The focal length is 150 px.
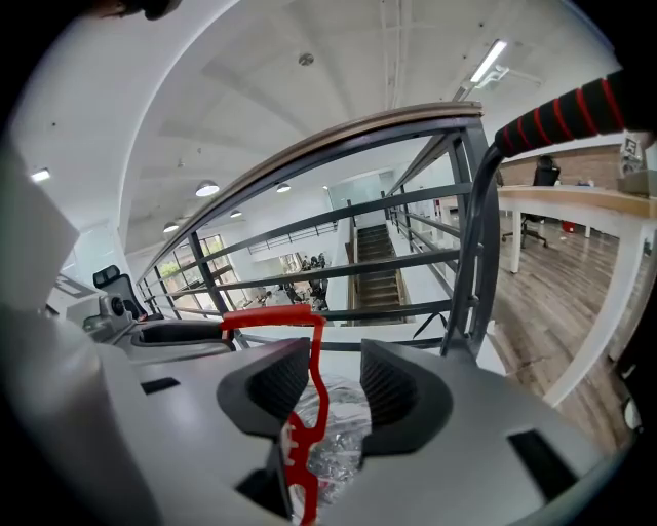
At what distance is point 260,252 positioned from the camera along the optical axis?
297.59 inches

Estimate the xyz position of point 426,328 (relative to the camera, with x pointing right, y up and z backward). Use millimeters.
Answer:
(526, -345, -732)

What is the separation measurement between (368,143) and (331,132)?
0.103 meters

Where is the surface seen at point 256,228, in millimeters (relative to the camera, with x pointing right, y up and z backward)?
(-3808, 1878, -7402)

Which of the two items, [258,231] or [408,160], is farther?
[258,231]

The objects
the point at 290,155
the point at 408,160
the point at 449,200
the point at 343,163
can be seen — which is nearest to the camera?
the point at 290,155

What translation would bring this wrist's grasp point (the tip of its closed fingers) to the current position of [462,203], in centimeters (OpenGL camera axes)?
(47.1, 26.8, -31.8)

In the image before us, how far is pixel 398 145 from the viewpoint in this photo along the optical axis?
4562 mm

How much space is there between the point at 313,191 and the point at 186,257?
20.349 ft

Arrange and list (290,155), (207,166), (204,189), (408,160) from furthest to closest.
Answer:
(408,160), (207,166), (204,189), (290,155)

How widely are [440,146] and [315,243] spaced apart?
261.35 inches

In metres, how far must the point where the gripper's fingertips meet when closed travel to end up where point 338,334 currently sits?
0.950

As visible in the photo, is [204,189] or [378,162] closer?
[204,189]

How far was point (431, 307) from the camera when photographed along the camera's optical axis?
1.463 feet

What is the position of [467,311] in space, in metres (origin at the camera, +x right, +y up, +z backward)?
(0.592, -0.201, -0.523)

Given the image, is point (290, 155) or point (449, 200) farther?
point (449, 200)

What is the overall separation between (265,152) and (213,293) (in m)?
5.580

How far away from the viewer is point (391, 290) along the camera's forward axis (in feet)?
14.135

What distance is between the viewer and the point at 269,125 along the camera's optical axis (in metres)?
3.178

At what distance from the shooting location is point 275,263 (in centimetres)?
778.4

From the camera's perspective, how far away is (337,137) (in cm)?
33.9

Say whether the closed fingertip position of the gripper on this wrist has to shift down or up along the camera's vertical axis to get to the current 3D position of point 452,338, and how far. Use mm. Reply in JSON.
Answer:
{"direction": "down", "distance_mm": 94}

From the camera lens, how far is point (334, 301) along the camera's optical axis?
313.6 centimetres

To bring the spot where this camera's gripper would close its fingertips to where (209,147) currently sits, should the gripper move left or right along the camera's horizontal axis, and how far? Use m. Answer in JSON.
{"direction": "left", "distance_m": 3.089}

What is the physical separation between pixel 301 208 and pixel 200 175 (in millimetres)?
4247

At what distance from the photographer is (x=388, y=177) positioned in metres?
5.817

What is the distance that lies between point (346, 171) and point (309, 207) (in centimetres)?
227.6
